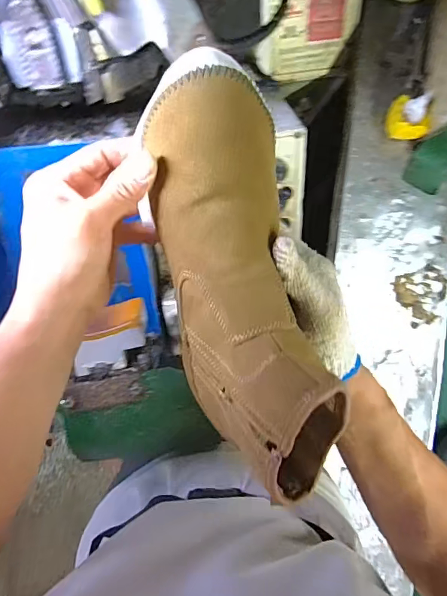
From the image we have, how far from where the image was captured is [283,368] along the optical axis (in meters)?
0.258

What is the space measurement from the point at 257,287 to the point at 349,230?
0.583 metres

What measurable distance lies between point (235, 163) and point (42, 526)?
63.54 inches

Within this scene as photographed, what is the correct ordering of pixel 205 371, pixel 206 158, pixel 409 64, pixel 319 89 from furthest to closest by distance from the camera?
pixel 319 89
pixel 409 64
pixel 205 371
pixel 206 158

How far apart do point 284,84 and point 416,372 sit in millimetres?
621

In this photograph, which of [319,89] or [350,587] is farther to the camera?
[319,89]

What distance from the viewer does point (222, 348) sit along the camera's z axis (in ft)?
0.990

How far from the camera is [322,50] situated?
83.3cm

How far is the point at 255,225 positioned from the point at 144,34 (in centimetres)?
24.5

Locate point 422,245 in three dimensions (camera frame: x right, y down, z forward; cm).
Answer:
(38.2, -10.3, 82.7)

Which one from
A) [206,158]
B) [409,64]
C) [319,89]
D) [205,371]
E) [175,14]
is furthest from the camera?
[319,89]

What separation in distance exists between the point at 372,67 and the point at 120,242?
2.345ft

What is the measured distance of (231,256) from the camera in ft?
0.976

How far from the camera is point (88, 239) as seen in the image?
0.279 metres

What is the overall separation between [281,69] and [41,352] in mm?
762

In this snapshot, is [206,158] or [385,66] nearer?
[206,158]

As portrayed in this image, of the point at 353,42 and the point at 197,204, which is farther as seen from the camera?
the point at 353,42

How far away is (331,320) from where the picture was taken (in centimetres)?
33.8

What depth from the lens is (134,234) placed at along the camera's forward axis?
0.354m

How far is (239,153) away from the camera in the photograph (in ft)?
0.942

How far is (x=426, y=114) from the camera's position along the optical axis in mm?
758

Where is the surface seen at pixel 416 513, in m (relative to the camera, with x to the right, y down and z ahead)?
(0.164, 0.180, 0.377)

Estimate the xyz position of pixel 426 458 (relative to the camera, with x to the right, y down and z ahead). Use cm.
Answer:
(17.9, 13.9, 38.8)
